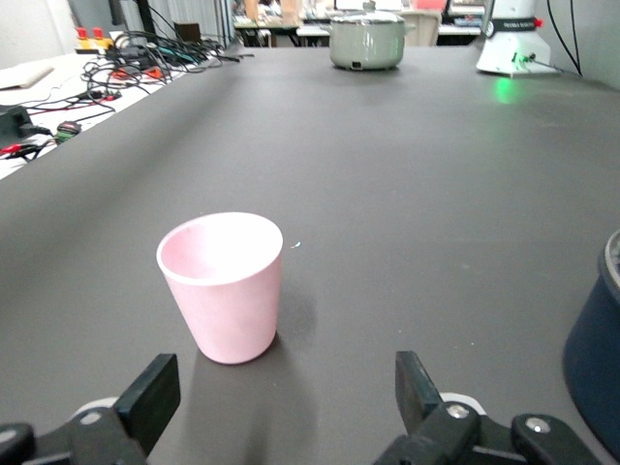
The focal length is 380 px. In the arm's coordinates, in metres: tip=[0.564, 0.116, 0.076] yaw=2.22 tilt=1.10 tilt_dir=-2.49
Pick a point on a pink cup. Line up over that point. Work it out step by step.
Pink cup: at (220, 259)
Where the gripper would land: (298, 460)
Gap right in the picture: about -0.056 m
Gap up in the picture: about 0.115 m
Picture right, in the arm's axes = (cos(yaw), sin(yaw)) = (cos(2.22), sin(2.22)) = (-0.605, 0.797)
Picture up, in the arm's axes = (-sin(yaw), cos(yaw)) = (-0.797, -0.605)
Move = gap right * picture right + gap up * picture up = -0.056 * (-0.605, 0.797) + 0.115 * (-0.797, -0.605) = (-0.058, -0.114) m
New position = tip + move = (0.564, 0.116) + (-0.058, -0.114) = (0.506, 0.002) m
Length of the move = sqrt((-0.058)^2 + (-0.114)^2) = 0.128 m
Lined up before moving (within 0.02 m)? 0.128 >= 0.02, so no
